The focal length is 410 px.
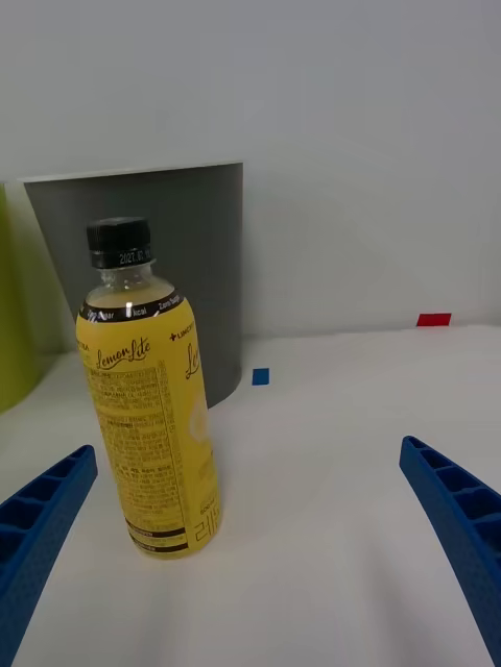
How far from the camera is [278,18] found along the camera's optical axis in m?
0.41

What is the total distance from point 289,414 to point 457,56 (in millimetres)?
420

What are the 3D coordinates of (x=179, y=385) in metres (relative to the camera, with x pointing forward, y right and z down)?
(0.215, -0.037, 0.027)

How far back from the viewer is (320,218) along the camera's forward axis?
0.50 m

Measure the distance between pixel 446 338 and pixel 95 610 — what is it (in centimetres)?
47.8

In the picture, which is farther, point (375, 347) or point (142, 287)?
point (375, 347)

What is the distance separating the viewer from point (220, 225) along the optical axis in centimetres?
35.6

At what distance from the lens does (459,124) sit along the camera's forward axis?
18.19 inches

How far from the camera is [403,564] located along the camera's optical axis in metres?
0.25

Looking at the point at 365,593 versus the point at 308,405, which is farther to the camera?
the point at 308,405

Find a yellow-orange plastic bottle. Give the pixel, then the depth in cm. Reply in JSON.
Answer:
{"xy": [150, 417], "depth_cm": 21.3}

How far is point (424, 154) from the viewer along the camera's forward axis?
47.4cm

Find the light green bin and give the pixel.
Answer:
(14, 301)

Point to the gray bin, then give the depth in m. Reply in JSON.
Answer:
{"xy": [187, 261], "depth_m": 0.344}

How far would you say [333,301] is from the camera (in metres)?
0.55

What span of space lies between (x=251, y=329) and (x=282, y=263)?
10.3cm

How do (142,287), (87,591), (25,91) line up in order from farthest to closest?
1. (25,91)
2. (87,591)
3. (142,287)

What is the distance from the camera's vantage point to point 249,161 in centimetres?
47.3

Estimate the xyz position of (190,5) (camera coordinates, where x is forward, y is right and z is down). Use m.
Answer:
(0.410, -0.059, -0.333)

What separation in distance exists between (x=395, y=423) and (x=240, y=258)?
214 mm
